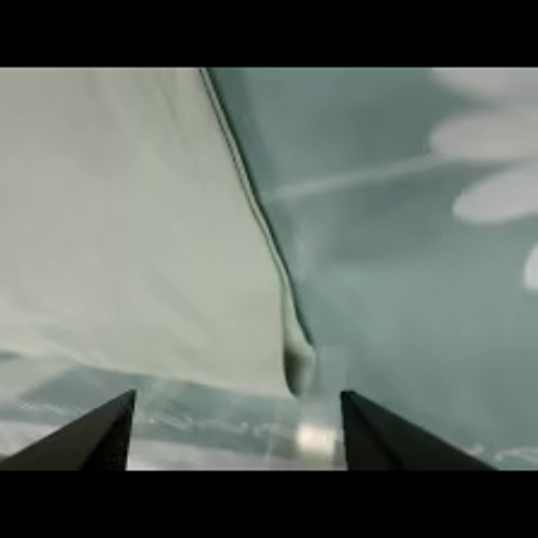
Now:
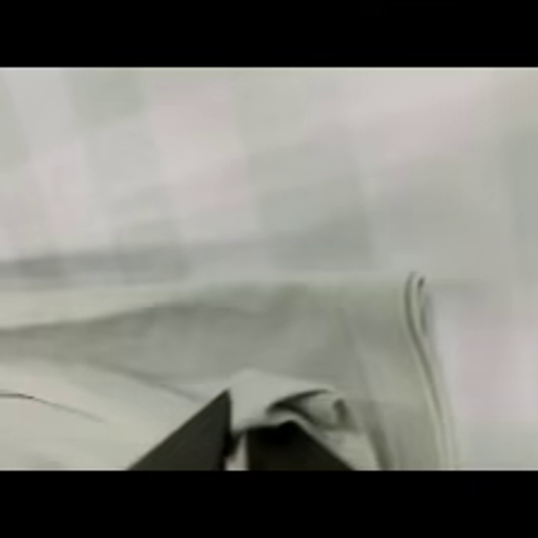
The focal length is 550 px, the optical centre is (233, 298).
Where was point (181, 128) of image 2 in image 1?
out of view
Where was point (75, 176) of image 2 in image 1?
out of view
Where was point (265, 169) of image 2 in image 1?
out of view
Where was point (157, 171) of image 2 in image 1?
out of view
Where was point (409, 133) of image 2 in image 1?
out of view
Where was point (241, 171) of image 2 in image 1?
out of view
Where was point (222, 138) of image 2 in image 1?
out of view
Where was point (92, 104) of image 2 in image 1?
out of view
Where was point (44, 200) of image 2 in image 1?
out of view
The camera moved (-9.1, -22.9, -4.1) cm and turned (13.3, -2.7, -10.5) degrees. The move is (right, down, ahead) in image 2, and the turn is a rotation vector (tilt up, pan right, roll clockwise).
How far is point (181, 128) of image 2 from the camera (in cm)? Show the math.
Same point in image 1: out of view, so can't triangulate
Depth by eye ≈ 19.9 cm
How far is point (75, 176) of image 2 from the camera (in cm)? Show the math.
Same point in image 1: out of view, so can't triangulate
Depth by eye ≈ 24.1 cm
